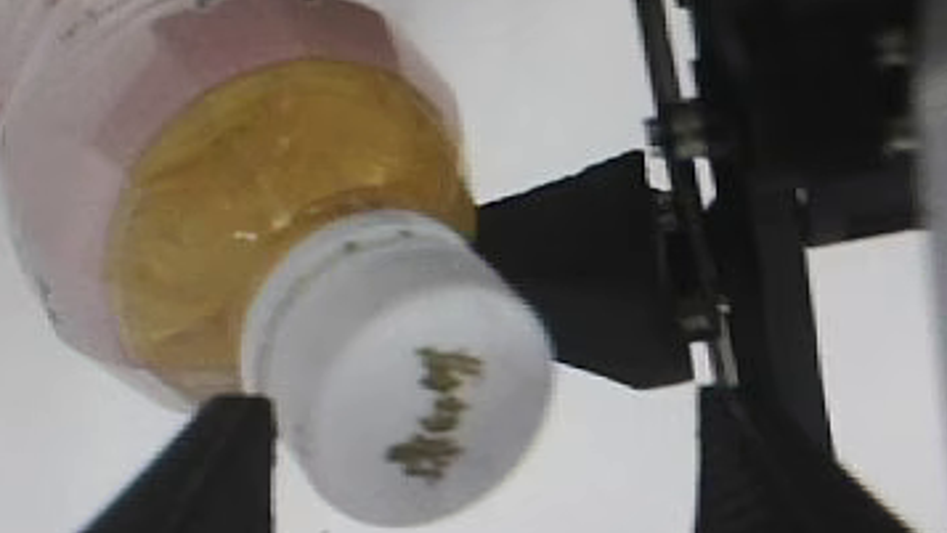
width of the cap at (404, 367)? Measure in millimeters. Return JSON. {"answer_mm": 37}
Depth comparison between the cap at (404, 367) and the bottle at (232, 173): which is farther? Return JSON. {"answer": "bottle"}
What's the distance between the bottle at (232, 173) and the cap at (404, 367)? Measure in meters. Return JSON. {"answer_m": 0.044}
